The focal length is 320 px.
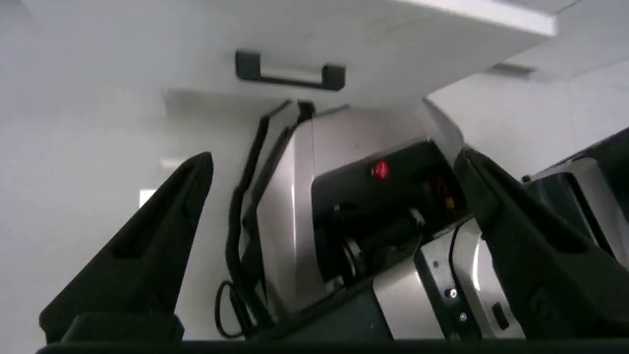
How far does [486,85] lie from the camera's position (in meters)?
0.89

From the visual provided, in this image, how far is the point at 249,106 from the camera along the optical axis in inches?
27.38

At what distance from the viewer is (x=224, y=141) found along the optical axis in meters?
0.68

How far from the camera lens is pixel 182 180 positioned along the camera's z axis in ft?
0.32

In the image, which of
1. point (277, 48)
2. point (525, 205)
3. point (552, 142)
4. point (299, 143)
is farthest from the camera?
point (552, 142)

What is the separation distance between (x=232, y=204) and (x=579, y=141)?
1.10 meters

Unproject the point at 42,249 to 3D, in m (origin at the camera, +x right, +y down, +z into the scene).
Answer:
(-0.483, 0.120, 0.572)

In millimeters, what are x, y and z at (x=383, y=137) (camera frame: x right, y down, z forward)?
(128, -81, 579)

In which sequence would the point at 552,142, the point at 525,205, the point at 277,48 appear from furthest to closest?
1. the point at 552,142
2. the point at 277,48
3. the point at 525,205

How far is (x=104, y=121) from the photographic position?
60.5 centimetres

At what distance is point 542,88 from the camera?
3.147 ft

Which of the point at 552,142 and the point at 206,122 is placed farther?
the point at 552,142

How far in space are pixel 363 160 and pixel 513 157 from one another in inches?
24.11

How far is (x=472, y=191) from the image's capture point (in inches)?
4.21

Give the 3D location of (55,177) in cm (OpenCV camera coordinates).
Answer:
(-46.7, -0.9, 58.0)

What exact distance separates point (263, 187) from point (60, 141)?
0.39m

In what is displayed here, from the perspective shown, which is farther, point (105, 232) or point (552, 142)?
point (552, 142)

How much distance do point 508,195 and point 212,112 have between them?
65.3cm

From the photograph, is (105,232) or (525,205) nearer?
(525,205)

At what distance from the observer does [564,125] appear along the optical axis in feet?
3.27

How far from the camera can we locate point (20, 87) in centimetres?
56.1

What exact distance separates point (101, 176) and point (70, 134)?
0.304 ft

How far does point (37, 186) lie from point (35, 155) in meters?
0.06
